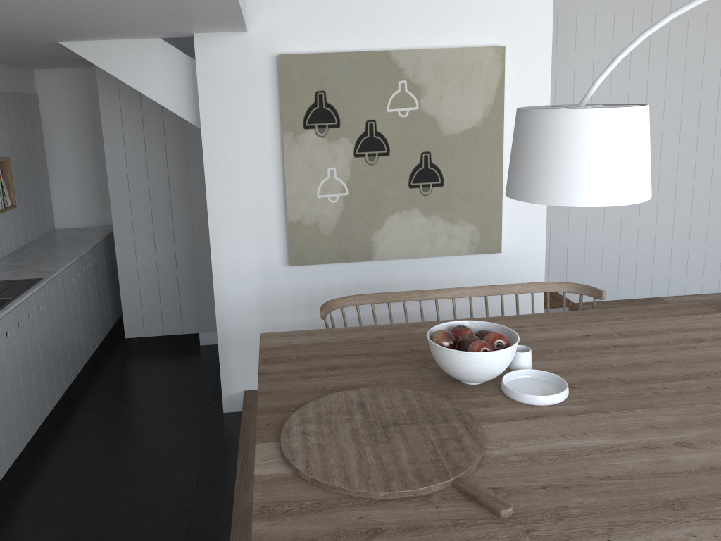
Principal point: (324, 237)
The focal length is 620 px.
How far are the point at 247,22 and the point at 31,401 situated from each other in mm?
2447

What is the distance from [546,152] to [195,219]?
3421mm

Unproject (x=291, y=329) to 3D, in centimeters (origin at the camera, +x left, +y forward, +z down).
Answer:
(21, 385, 57)

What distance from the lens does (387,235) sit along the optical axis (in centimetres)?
373

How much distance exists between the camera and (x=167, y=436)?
367 centimetres

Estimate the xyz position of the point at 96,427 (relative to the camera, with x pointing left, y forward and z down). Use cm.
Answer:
(139, 381, 116)

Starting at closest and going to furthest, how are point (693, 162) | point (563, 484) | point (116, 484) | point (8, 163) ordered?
point (563, 484)
point (116, 484)
point (8, 163)
point (693, 162)

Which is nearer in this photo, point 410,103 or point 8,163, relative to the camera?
point 410,103

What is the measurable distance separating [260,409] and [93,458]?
6.22 ft

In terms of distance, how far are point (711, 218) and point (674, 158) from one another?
2.08 ft

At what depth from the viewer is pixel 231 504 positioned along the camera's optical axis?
3.01m

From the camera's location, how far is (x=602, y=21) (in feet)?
15.9

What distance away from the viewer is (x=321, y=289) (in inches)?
150

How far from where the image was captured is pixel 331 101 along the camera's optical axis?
11.6ft

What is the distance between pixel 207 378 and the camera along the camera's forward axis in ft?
14.6

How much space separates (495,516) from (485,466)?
21cm

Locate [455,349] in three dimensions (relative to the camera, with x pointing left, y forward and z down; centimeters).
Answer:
(-46, 220, 39)

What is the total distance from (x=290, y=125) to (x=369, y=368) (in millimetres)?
1702

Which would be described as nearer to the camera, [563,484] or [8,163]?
[563,484]

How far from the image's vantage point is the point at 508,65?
3.65 metres

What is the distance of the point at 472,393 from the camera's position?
2093 millimetres

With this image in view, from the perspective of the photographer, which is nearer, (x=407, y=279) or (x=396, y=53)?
(x=396, y=53)

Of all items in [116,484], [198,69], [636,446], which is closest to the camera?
[636,446]
